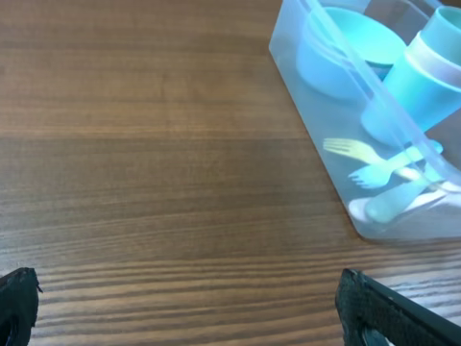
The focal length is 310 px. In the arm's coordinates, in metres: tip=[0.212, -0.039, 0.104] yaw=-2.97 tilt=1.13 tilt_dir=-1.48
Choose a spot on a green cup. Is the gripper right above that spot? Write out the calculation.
Green cup: at (458, 34)
Spot straight below the gripper: below the picture
Gap right in the picture ~ 0.219 m
Gap up in the picture ~ 0.212 m
Picture right, in the arm's axes = (cos(yaw), sin(yaw)) = (cos(-2.97), sin(-2.97)) = (-0.985, -0.171)
Picture up, in the arm's axes = (-sin(yaw), cos(yaw)) = (0.171, -0.985)
Move = gap right * picture right + gap up * picture up = 0.219 * (-0.985, -0.171) + 0.212 * (0.171, -0.985) = (-0.179, -0.246) m
Goal = tip + move = (0.212, -0.039) + (-0.179, -0.246) = (0.033, -0.285) m
Length of the move = sqrt((-0.179)**2 + (-0.246)**2) = 0.304 m
Lined up (within 0.02 m)? 0.304 >= 0.02, so no
